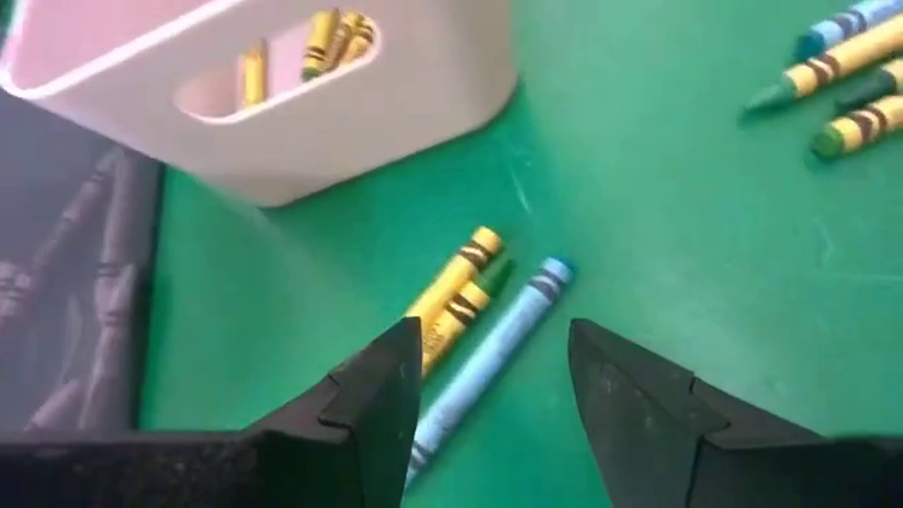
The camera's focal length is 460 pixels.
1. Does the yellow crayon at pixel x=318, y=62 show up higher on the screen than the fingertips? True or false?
True.
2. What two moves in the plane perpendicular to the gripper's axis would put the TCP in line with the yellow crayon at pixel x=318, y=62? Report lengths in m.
left by 0.068, up by 0.067
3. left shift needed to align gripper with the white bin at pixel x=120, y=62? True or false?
True.
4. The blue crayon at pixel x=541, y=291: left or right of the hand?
right
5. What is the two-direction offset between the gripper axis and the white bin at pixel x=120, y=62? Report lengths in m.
left by 0.087, up by 0.062
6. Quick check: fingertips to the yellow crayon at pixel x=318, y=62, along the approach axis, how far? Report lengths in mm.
109
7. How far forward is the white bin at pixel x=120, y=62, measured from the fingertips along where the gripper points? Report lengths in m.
0.017
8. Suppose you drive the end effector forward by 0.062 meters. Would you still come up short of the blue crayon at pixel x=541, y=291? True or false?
False.
